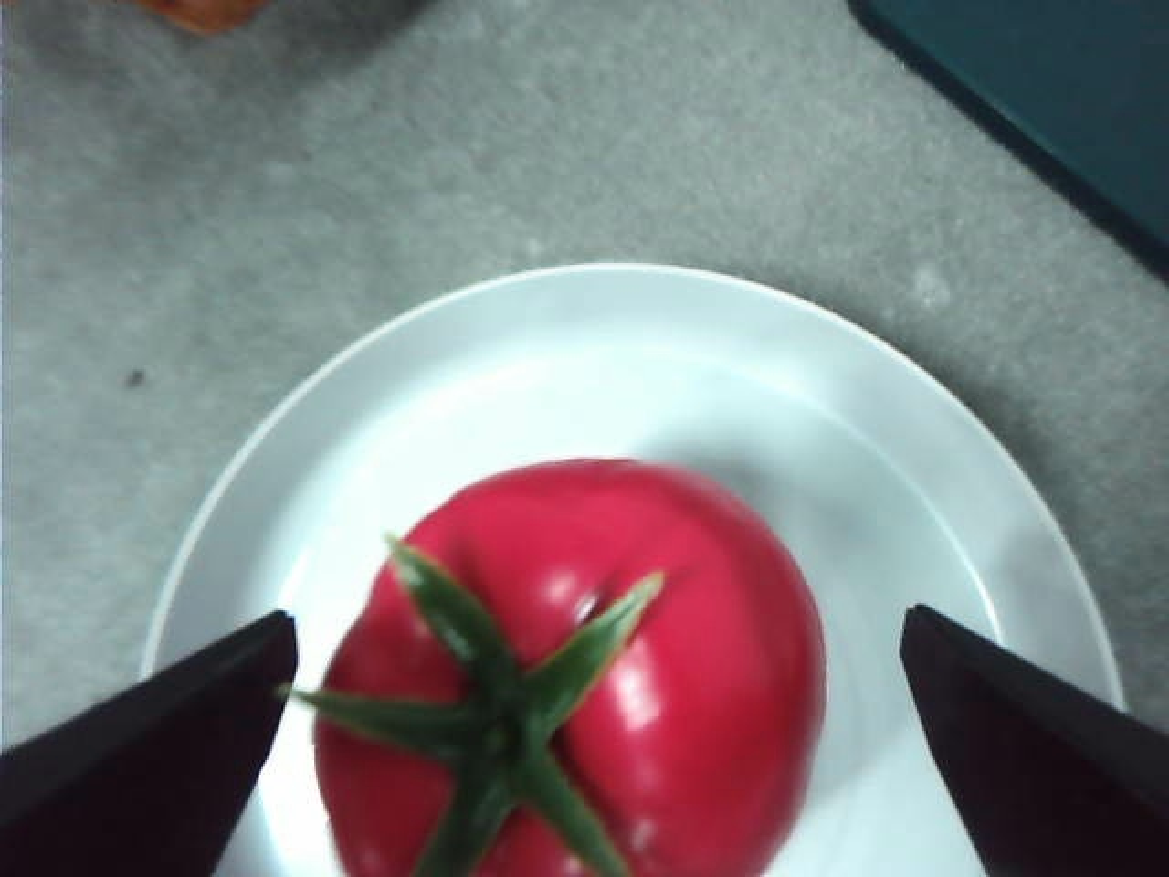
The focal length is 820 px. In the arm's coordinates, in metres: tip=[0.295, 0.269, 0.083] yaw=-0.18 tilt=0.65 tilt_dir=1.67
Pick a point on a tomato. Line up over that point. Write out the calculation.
Tomato: pixel (684, 740)
Going straight down, the gripper lands at: (605, 633)
Error right in the picture ≈ 0.013 m
Error up in the picture ≈ -0.013 m
Picture right, in the arm's axes = (cos(yaw), sin(yaw)) = (cos(-0.18), sin(-0.18)) = (0.984, -0.179)
Picture up, in the arm's axes = (-sin(yaw), cos(yaw)) = (0.179, 0.984)
Move = error right × picture right + error up × picture up = 0.013 × (0.984, -0.179) + (-0.013) × (0.179, 0.984) = (0.010, -0.015) m
New position = tip + move = (0.295, 0.269) + (0.010, -0.015) = (0.305, 0.254) m
Length of the move = √(0.010² + (-0.015)²) = 0.018 m
Lined up already (within 0.02 m)? 0.018 < 0.02, so yes
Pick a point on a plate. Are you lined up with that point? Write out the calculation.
Plate: pixel (720, 375)
Going straight down, the gripper lands at: (605, 633)
Error right in the picture ≈ 0.015 m
Error up in the picture ≈ 0.055 m
Picture right, in the arm's axes = (cos(yaw), sin(yaw)) = (cos(-0.18), sin(-0.18)) = (0.984, -0.179)
Picture up, in the arm's axes = (-sin(yaw), cos(yaw)) = (0.179, 0.984)
Move = error right × picture right + error up × picture up = 0.015 × (0.984, -0.179) + 0.055 × (0.179, 0.984) = (0.025, 0.051) m
New position = tip + move = (0.295, 0.269) + (0.025, 0.051) = (0.320, 0.320) m
Length of the move = √(0.025² + 0.051²) = 0.057 m
Lined up (within 0.02 m)? 0.057 ≥ 0.02, so no
